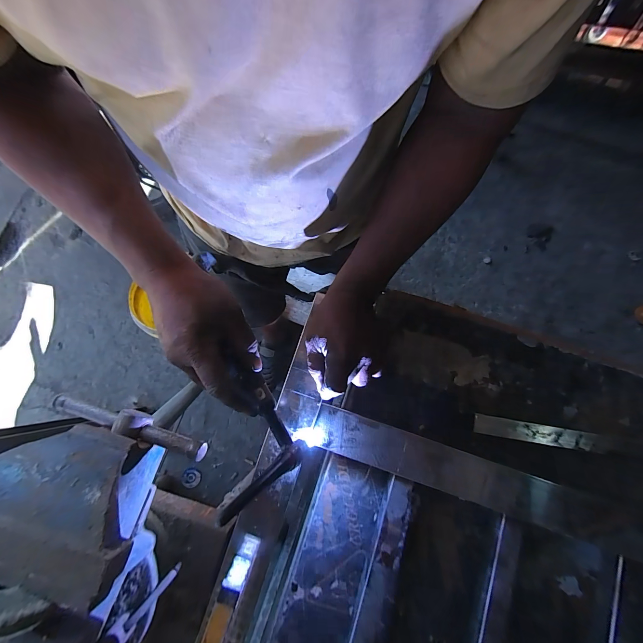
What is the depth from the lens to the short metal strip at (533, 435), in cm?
39.4
